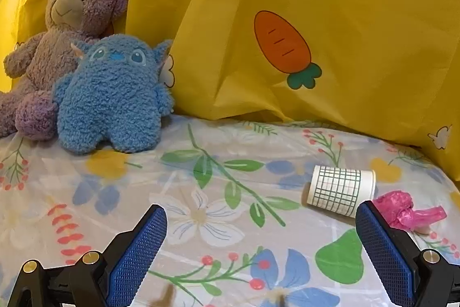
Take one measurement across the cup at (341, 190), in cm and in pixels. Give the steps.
True size ≈ 5.7 cm
Edge pixels: (336, 214), (346, 168)
Size in the image = √((346 - 336)² + (214 - 168)²) = 47 px
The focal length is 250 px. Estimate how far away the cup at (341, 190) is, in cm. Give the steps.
Distance from the camera = focal length · true size / size in the image = 250 · 5.7 / 47 = 30.3 cm
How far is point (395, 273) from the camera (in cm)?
6.9
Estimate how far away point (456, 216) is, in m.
0.31
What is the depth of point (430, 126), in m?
0.38
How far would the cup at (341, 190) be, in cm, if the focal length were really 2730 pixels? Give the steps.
Distance from the camera = focal length · true size / size in the image = 2730 · 5.7 / 47 = 331.1 cm
